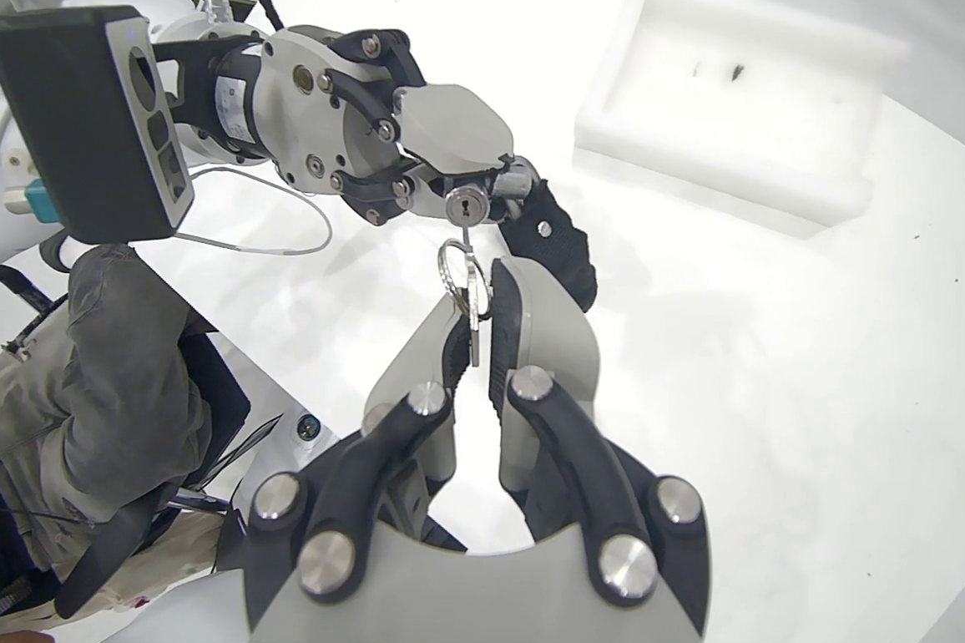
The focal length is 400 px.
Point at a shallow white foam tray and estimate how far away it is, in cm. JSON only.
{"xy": [725, 113], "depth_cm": 36.7}
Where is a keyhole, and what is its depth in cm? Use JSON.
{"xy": [464, 205], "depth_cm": 18.1}
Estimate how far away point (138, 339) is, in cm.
48.0
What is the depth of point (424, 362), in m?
0.10
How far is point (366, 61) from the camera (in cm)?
16.7
